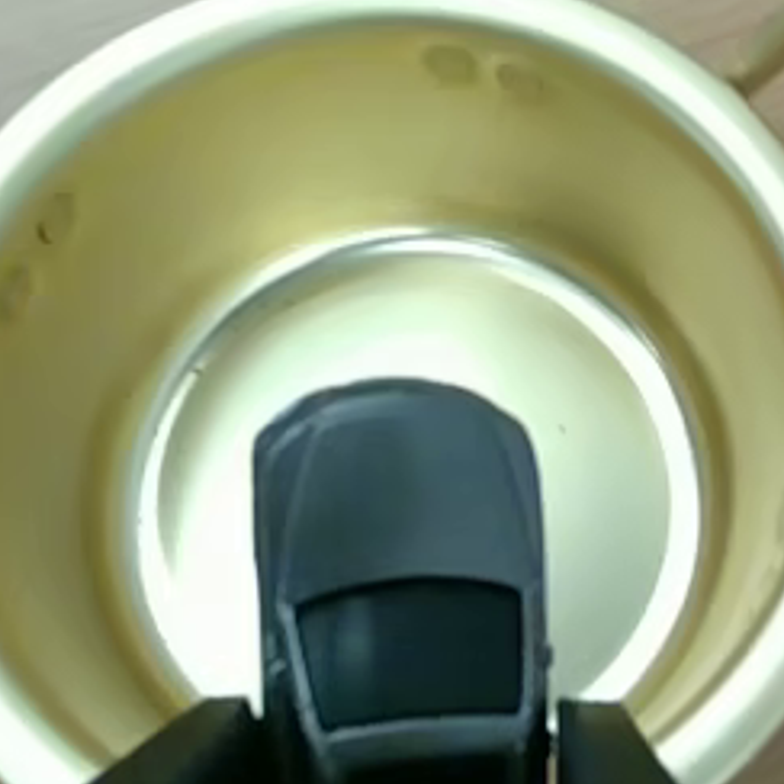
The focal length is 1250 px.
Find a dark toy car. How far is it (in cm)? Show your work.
Position in the image: (406, 753)
Edges: (273, 757), (546, 745)
Span in pixels = √((546 - 273)² + (757 - 745)²) = 273 px
Real span ≈ 2.4 cm
Depth = focal length × real span / span in pixels = 1250 × 2.4 / 273 = 11.0 cm
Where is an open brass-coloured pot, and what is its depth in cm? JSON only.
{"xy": [383, 46], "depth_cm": 23.2}
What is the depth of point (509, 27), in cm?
22.3
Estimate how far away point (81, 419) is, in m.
0.244
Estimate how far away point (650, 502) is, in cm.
26.0
